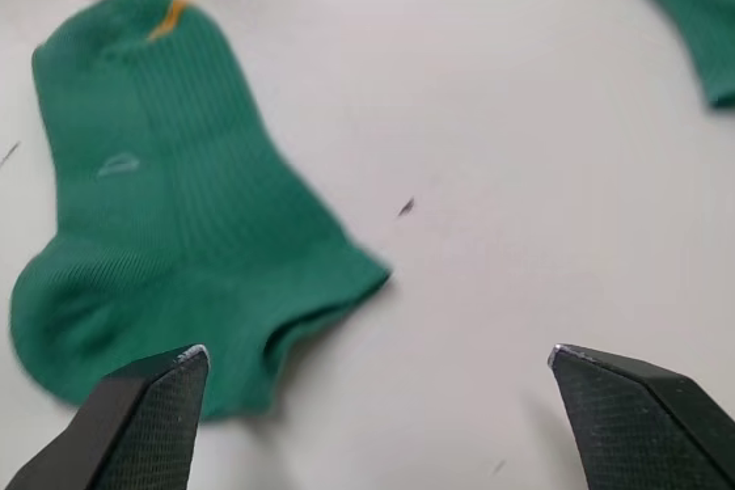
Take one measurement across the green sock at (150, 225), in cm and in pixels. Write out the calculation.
Physical span ≈ 10.2 cm
Opposite edges: (11, 322), (270, 142)
Span in pixels = sqrt((270 - 11)^2 + (322 - 142)^2) = 315 px
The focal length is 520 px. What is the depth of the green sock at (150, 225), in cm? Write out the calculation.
Distance from the camera = focal length * physical span / span in pixels = 520 * 10.2 / 315 = 16.8 cm
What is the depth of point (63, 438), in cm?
6.5
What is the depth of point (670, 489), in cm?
6.8
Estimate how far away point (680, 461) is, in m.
0.066
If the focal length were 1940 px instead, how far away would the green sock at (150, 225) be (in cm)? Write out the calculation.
Distance from the camera = focal length * physical span / span in pixels = 1940 * 10.2 / 315 = 62.8 cm
